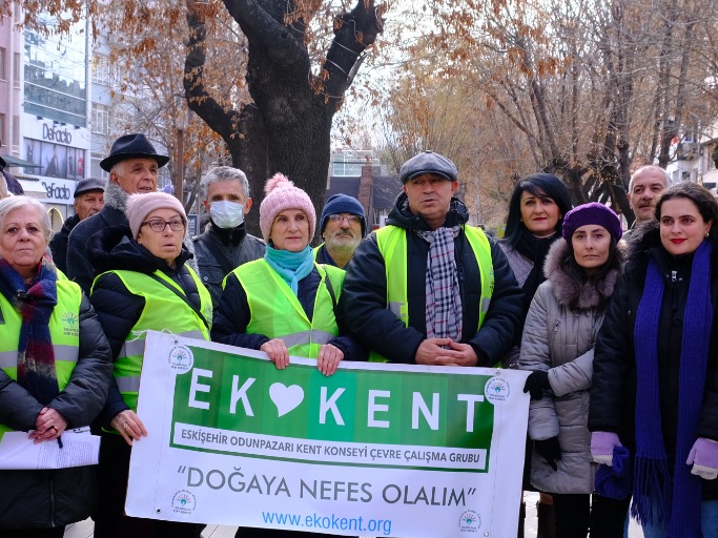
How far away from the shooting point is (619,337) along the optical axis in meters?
5.23

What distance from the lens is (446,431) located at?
5.52 meters

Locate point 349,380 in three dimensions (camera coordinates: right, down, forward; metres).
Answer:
(-0.04, 0.49, 5.50)

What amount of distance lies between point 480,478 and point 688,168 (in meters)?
43.2

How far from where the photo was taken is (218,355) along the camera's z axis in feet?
17.6

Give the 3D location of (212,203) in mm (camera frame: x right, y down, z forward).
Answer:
(-796, -356, 6819)

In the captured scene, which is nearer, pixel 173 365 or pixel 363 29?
pixel 173 365

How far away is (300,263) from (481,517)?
1389mm

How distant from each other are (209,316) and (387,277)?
82 centimetres

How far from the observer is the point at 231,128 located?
578 inches

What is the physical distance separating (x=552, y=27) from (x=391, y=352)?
21.0 m

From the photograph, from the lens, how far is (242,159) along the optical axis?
14.7m

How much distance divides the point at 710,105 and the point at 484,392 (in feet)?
73.9

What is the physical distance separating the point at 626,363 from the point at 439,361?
2.65 feet

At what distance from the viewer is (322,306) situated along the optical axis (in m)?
5.66

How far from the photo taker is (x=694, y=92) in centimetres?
2548

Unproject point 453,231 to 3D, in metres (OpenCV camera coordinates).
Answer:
(0.43, -0.17, 5.69)

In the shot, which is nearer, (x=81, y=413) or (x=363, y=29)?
(x=81, y=413)

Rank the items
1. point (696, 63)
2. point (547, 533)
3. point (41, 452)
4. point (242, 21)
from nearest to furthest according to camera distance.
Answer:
point (41, 452) → point (547, 533) → point (242, 21) → point (696, 63)

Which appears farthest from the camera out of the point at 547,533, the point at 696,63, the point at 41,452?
the point at 696,63

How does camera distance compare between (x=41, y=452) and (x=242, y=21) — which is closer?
(x=41, y=452)

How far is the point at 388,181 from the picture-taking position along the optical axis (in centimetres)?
6346

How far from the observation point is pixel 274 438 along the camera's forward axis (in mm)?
5455
